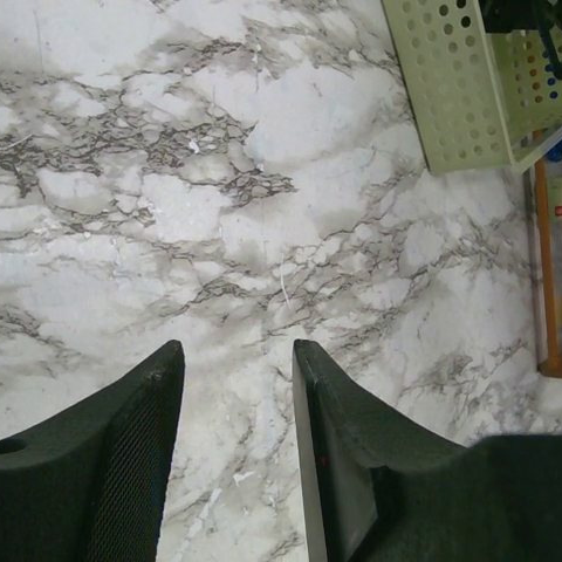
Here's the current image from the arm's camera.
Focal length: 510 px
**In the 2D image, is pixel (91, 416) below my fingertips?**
yes

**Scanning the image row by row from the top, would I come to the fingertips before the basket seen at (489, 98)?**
no

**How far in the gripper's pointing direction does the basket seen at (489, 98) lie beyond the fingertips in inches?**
11.9 inches

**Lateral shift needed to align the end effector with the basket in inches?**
7.8 inches right

